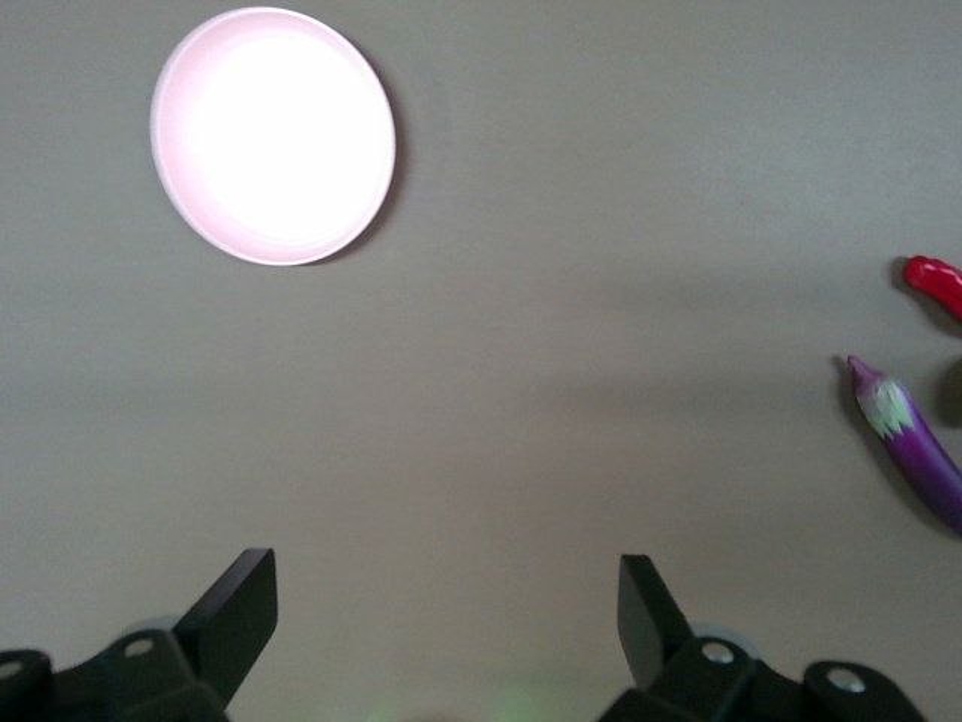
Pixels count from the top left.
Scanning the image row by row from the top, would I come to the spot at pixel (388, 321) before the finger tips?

Yes.

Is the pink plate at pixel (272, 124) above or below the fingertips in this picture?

Above.

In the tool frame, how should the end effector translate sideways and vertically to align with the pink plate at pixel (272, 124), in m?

Left by 0.168 metres, then up by 0.236 metres.

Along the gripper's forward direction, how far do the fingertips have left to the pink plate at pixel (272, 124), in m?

Roughly 0.340 metres.

